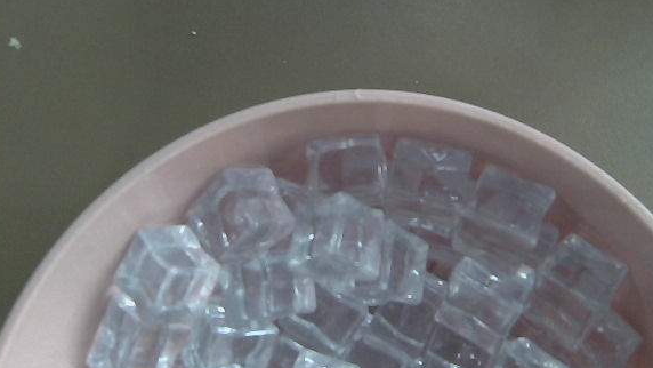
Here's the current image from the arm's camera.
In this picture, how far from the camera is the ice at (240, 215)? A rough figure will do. ~0.17 m.
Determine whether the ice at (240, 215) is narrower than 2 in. Yes.
